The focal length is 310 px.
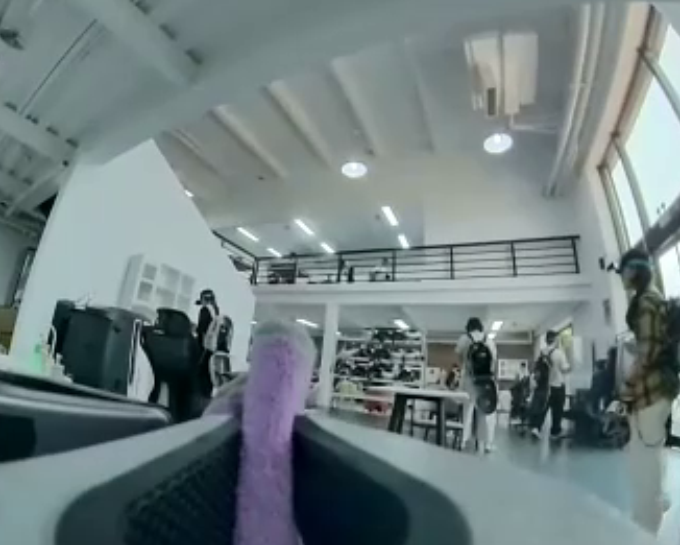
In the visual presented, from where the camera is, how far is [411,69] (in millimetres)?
4708

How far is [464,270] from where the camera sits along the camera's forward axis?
6.68 m

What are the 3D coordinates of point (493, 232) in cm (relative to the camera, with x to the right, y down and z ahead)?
(332.1, -82.1, 667.5)

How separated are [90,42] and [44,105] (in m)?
1.06

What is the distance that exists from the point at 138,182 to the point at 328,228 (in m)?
4.94

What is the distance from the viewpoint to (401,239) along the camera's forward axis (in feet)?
23.96

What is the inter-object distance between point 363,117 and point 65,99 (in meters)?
5.20

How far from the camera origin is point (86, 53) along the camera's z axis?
1.45 metres

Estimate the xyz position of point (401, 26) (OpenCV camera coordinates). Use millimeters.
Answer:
(344, -1164, 1293)

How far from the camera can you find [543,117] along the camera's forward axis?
5.18 metres

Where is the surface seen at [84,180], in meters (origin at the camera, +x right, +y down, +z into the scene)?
(-2.562, -0.943, 2.458)

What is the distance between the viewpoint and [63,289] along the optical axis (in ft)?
7.32

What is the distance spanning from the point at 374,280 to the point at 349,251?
1018mm

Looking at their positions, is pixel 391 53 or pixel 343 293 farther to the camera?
pixel 343 293

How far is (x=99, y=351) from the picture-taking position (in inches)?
81.13

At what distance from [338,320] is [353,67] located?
5.38 metres

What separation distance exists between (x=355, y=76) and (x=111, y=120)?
13.622 ft

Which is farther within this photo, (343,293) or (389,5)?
(343,293)

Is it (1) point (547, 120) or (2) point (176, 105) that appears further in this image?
(1) point (547, 120)

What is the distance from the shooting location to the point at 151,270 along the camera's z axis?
361.8 cm

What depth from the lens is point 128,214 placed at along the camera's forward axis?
316.3cm

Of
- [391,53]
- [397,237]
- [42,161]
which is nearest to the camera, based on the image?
[42,161]

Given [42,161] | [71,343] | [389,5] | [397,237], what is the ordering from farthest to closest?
[397,237] > [42,161] > [71,343] > [389,5]
